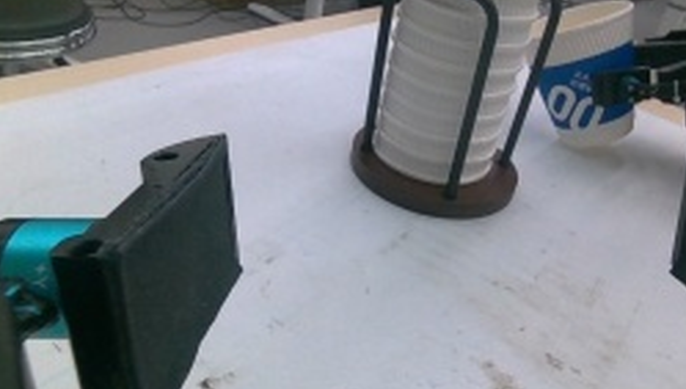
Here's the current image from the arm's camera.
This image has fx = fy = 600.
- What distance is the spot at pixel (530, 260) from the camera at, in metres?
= 0.319
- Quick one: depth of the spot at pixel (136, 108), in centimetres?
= 39.8
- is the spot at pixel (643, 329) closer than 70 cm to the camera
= yep
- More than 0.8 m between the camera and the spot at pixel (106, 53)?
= yep
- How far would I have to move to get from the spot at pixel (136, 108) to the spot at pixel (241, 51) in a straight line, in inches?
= 5.7
